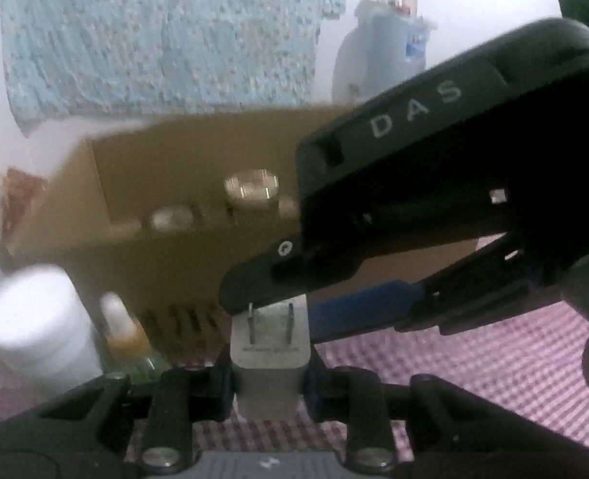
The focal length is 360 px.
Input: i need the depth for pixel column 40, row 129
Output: 44.4in
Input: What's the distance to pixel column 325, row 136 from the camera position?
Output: 3.0in
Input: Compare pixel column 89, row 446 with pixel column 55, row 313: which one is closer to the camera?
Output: pixel column 89, row 446
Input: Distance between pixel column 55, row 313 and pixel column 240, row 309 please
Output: 3.7in
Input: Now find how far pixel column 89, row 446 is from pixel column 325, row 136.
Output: 3.2in
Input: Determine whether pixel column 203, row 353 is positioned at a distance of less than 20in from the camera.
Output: yes
